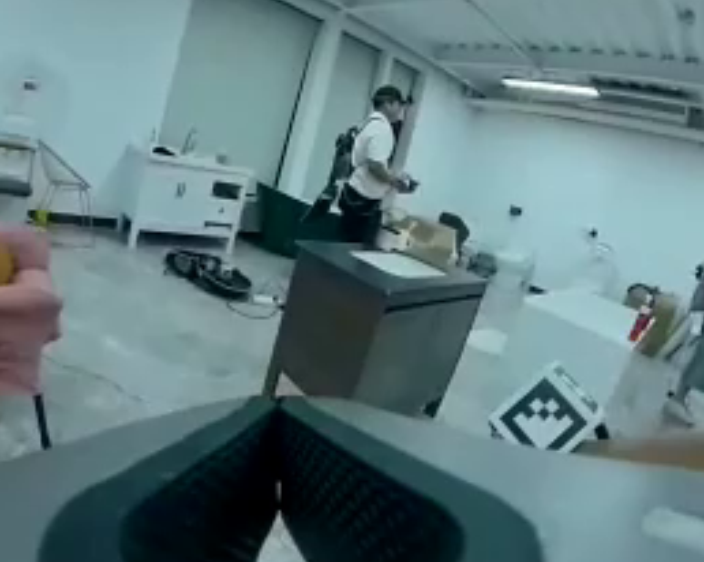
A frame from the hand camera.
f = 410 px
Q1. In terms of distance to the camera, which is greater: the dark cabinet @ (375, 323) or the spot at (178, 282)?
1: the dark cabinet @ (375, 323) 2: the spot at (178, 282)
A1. 2

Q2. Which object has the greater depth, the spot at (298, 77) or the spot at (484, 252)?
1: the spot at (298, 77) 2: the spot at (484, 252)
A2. 2

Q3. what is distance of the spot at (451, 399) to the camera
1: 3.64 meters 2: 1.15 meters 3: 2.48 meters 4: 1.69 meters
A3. 3

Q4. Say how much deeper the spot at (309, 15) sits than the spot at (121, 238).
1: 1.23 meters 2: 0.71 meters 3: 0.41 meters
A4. 2

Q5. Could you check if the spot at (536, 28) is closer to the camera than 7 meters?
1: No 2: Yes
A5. 2

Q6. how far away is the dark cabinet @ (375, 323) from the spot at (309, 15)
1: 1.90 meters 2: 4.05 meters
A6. 2

